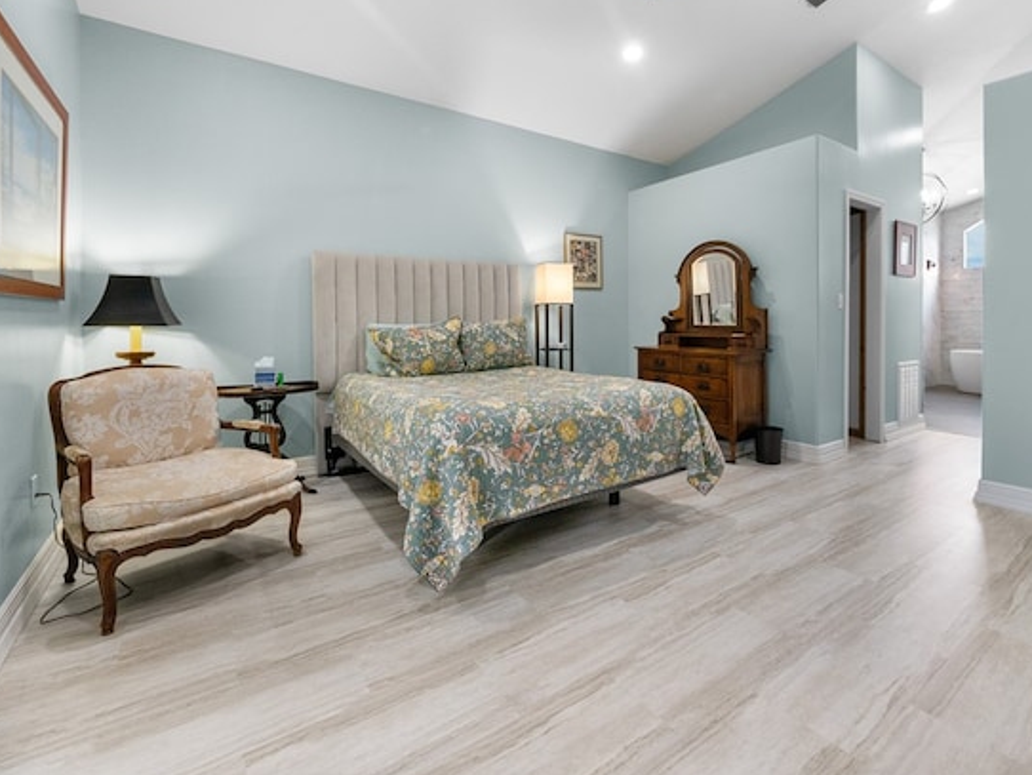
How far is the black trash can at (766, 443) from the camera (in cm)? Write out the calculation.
Endpoints: (768, 425), (768, 465)
True size ≈ 30.9 cm
Apparent size = 465 − 425 = 40 px
Focal length ≈ 520 px
Distance = focal length × true size / apparent size = 520 × 30.9 / 40 = 401.7 cm
